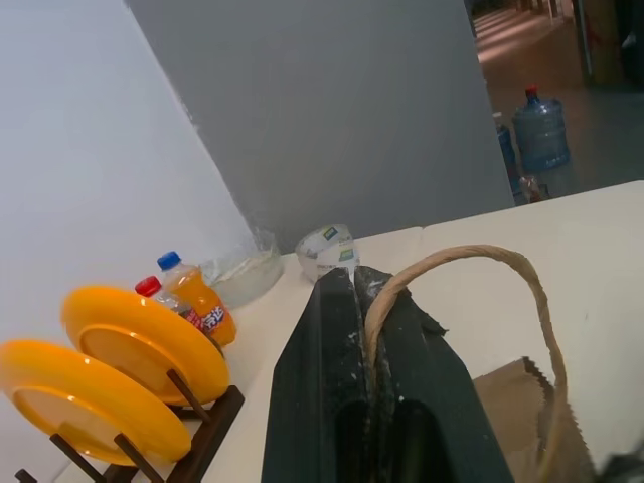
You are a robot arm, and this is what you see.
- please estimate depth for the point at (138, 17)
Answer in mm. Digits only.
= 706
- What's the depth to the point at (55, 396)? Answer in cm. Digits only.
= 30.6
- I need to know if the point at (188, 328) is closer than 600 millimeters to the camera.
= Yes.
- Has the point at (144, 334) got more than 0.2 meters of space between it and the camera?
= Yes.
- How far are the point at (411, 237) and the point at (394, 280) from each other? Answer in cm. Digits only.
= 55.8
